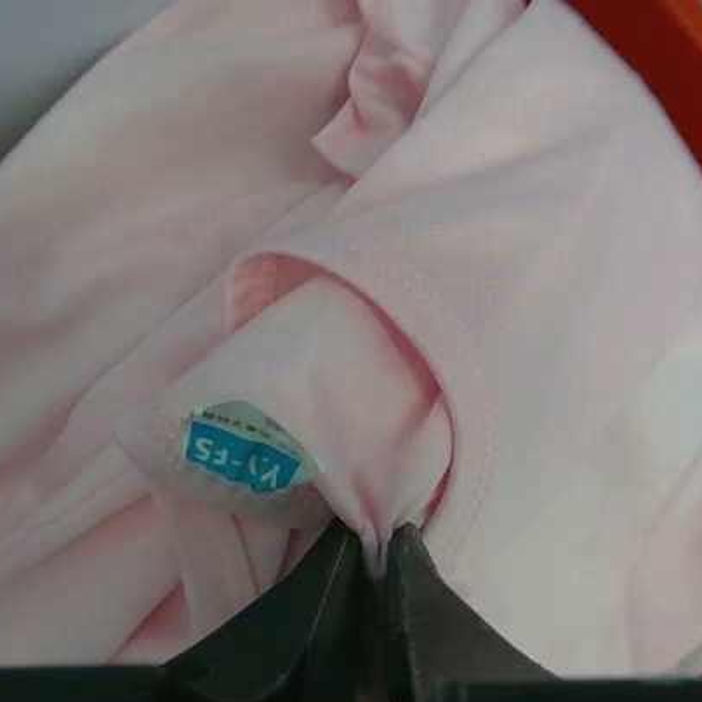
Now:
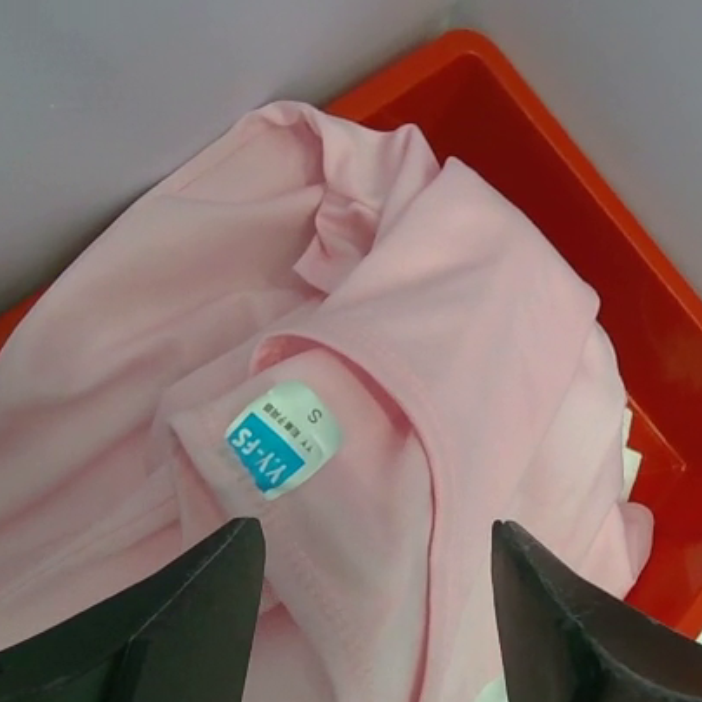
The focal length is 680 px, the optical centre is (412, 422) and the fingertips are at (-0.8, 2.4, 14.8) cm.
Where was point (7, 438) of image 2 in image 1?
out of view
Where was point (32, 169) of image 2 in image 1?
out of view
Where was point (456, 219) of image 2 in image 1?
[537, 81]
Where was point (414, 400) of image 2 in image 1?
[447, 349]
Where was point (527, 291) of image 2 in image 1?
[630, 186]
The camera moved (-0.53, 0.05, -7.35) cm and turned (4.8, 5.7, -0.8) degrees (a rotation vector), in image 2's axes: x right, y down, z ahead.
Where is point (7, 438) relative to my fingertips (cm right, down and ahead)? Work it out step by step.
In image 1: out of view, so can't triangulate
Depth by eye ≈ 23.9 cm
Right of the camera ≈ -14.4 cm
Down from the camera ≈ 0.6 cm
Offset = (right, down, depth) - fingertips = (-14.4, 0.6, 23.9) - (-0.8, 2.4, 14.8) = (-13.6, -1.8, 9.1) cm
Between the fingers? no
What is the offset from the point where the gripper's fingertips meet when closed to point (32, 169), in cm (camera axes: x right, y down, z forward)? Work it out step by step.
In image 1: out of view, so can't triangulate
Depth by eye ≈ 20.4 cm
Right of the camera ≈ -11.6 cm
Down from the camera ≈ -7.7 cm
Offset = (right, down, depth) - fingertips = (-11.6, -7.7, 20.4) - (-0.8, 2.4, 14.8) = (-10.8, -10.1, 5.6) cm
Between the fingers? no
